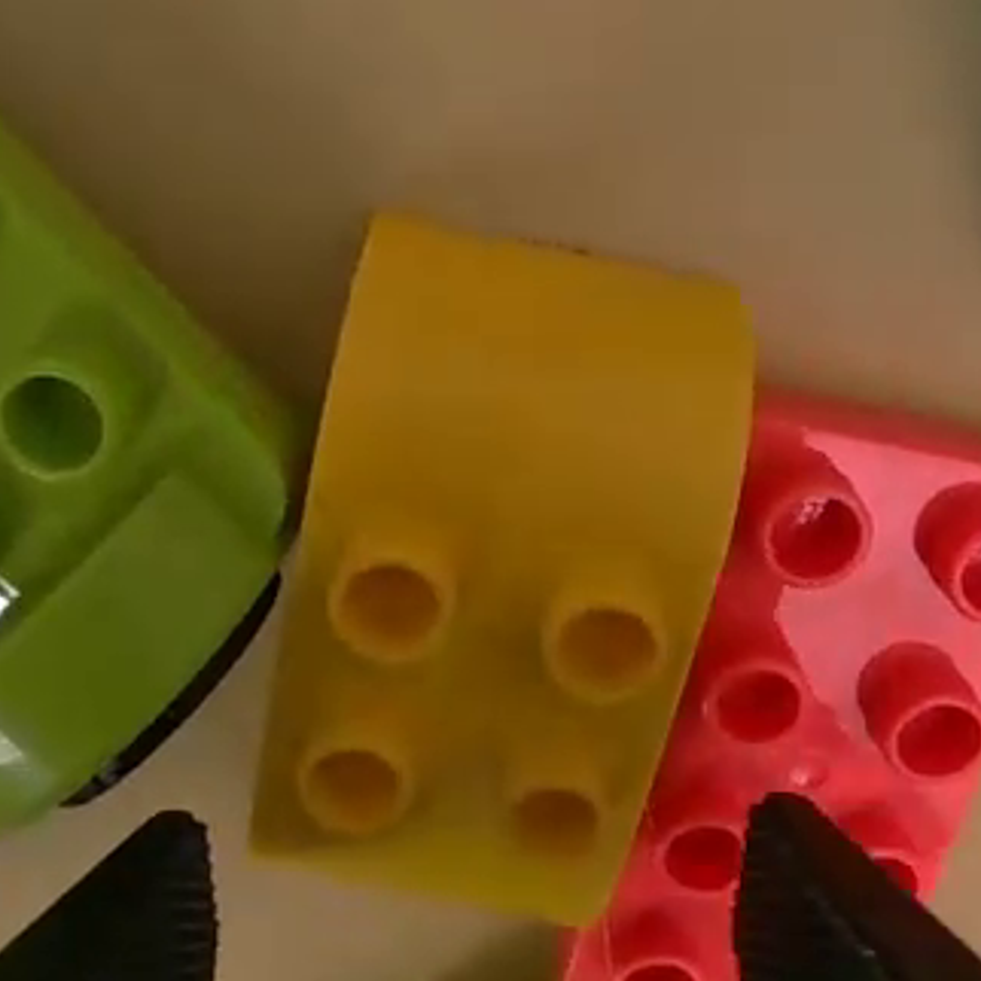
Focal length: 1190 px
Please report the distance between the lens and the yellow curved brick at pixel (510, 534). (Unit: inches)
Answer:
3.7 inches.
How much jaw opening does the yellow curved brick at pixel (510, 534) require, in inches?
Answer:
I'd put it at 1.3 inches.
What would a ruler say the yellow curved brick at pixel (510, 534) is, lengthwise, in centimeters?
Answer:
Somewhere around 5.6 centimeters.
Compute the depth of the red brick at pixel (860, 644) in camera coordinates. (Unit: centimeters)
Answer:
10.4 centimeters, roughly.
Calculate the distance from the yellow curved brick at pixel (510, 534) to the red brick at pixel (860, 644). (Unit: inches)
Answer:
They're about 1.4 inches apart.
